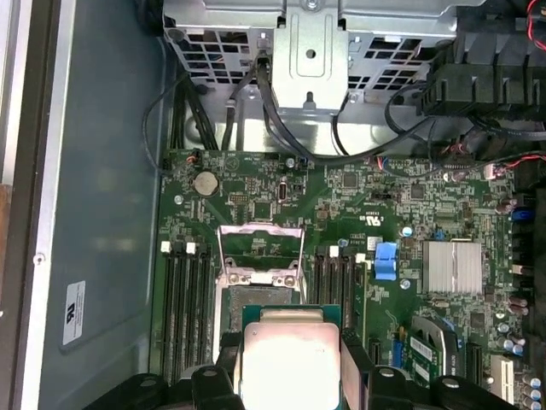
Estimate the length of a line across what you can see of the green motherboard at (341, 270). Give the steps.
True size ≈ 29.9 cm
Edges: (155, 265), (511, 276)
Size in pixels = sqrt((511 - 155)^2 + (276 - 265)^2) = 356 px
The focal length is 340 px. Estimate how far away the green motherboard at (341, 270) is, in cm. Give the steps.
Depth = focal length * true size / size in pixels = 340 * 29.9 / 356 = 28.6 cm
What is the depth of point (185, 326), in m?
0.28
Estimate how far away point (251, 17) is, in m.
0.22
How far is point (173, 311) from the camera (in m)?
0.28
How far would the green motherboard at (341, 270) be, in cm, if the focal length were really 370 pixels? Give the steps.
Depth = focal length * true size / size in pixels = 370 * 29.9 / 356 = 31.1 cm
